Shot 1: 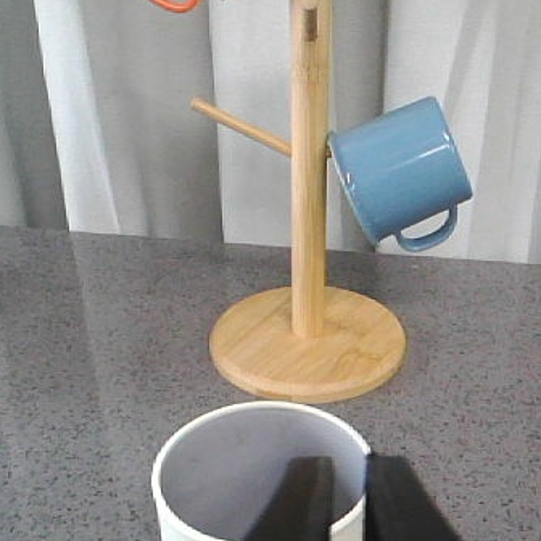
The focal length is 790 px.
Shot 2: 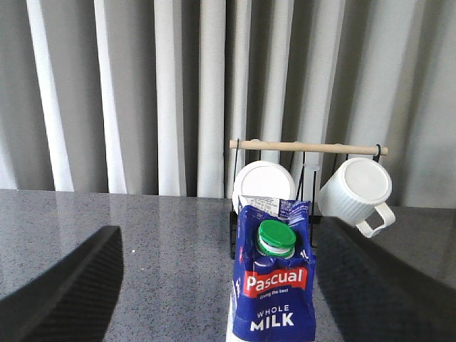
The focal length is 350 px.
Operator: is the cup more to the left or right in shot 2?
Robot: right
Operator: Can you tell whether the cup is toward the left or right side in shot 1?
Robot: right
